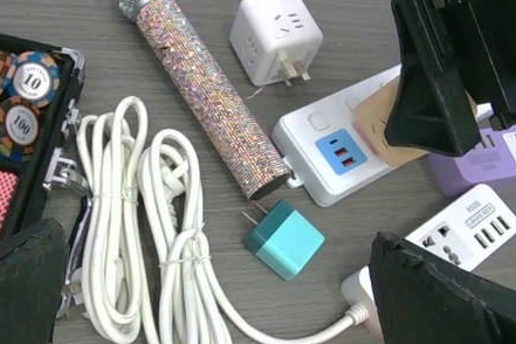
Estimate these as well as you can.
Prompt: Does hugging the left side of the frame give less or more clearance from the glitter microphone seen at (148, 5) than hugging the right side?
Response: less

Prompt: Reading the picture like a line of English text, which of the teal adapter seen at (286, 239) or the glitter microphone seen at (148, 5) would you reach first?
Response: the glitter microphone

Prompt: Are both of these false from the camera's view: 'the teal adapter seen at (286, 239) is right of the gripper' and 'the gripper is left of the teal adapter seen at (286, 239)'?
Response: no

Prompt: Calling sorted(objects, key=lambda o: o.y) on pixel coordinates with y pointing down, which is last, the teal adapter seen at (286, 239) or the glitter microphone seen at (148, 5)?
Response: the teal adapter

